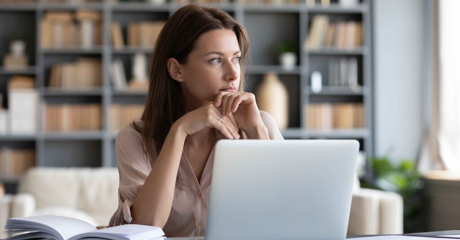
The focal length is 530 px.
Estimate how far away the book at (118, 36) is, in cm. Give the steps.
Opposite edges: (115, 21), (119, 48)
Actual size ≈ 24.4 cm
Size in pixels = sqrt((119 - 115)^2 + (48 - 21)^2) = 27 px
Depth = focal length * actual size / size in pixels = 530 * 24.4 / 27 = 479.0 cm
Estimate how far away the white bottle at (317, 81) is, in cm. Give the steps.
Opposite edges: (316, 70), (316, 93)
Actual size ≈ 20.5 cm
Size in pixels = 93 - 70 = 23 px
Depth = focal length * actual size / size in pixels = 530 * 20.5 / 23 = 472.4 cm
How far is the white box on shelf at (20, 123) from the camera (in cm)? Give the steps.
Opposite edges: (9, 122), (36, 122)
Actual size ≈ 23.3 cm
Size in pixels = 36 - 9 = 27 px
Depth = focal length * actual size / size in pixels = 530 * 23.3 / 27 = 457.4 cm
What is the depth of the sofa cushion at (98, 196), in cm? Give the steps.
Opposite edges: (99, 167), (99, 225)
Actual size ≈ 39.7 cm
Size in pixels = 225 - 167 = 58 px
Depth = focal length * actual size / size in pixels = 530 * 39.7 / 58 = 362.8 cm
